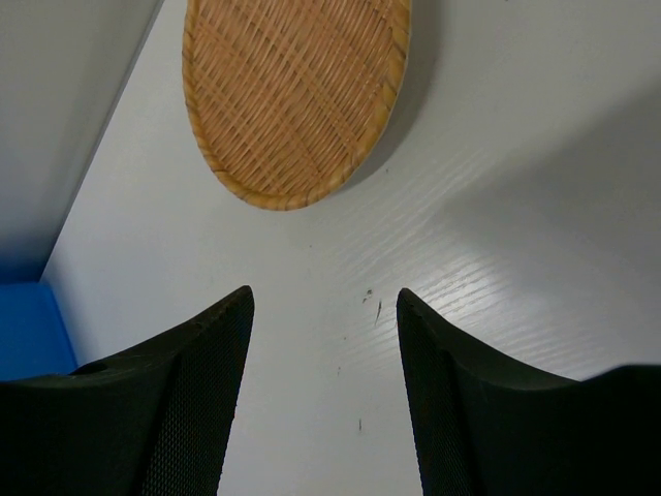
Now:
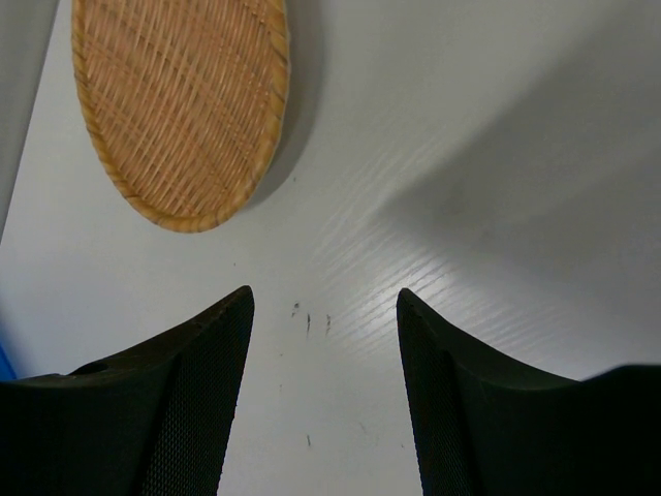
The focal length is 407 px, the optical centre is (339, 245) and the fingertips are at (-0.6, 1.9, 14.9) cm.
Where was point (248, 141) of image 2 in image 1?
[350, 128]
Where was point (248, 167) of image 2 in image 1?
[347, 153]
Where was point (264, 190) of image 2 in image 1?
[357, 177]
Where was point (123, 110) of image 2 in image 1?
[222, 89]
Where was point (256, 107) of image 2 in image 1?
[363, 97]
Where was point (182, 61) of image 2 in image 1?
[289, 48]
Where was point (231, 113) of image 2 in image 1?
[335, 100]
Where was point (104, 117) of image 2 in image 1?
[203, 94]
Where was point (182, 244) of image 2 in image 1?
[266, 221]
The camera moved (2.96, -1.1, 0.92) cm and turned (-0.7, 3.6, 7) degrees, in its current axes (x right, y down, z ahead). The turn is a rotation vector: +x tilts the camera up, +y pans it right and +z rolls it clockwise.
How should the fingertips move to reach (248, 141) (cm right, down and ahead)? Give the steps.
In image 1: (350, 128)
Lens distortion: small
Without the rotation = (350, 128) rotated by (0.7, -3.6, -7) degrees = (310, 124)
Parallax in x = 310 - 248 = 62 px
Pixels from centre = 310 - 339 = -29 px
Depth = (focal length * move right - pixels from centre * move ahead) / parallax = (407 * 2.96 - (-29) * 0.92) / 62 = (1204.72 - (-26.68)) / 62 = 1231.4 / 62 = 19.9 cm
Right of the camera = (x - centre x) * depth / focal length = (248 - 339) * 19.9 / 407 = -4.4 cm
Down from the camera = (y - centre y) * depth / focal length = (141 - 245) * 19.9 / 407 = -5.1 cm
From the fingertips = (right, down, depth) - fingertips = (-4.4, -5.1, 19.9) - (-0.6, 1.9, 14.9) = (-3.8, -7.0, 5.0) cm
If I closed now, would that point be between the fingertips? no
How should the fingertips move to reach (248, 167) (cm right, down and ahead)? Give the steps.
In image 1: (347, 153)
Lens distortion: small
Without the rotation = (347, 153) rotated by (0.7, -3.6, -7) degrees = (310, 149)
Parallax in x = 310 - 248 = 62 px
Pixels from centre = 310 - 339 = -29 px
Depth = (focal length * move right - pixels from centre * move ahead) / parallax = (407 * 2.96 - (-29) * 0.92) / 62 = (1204.72 - (-26.68)) / 62 = 1231.4 / 62 = 19.9 cm
Right of the camera = (x - centre x) * depth / focal length = (248 - 339) * 19.9 / 407 = -4.4 cm
Down from the camera = (y - centre y) * depth / focal length = (167 - 245) * 19.9 / 407 = -3.8 cm
From the fingertips = (right, down, depth) - fingertips = (-4.4, -3.8, 19.9) - (-0.6, 1.9, 14.9) = (-3.8, -5.7, 5.0) cm
If I closed now, would that point be between the fingertips? no
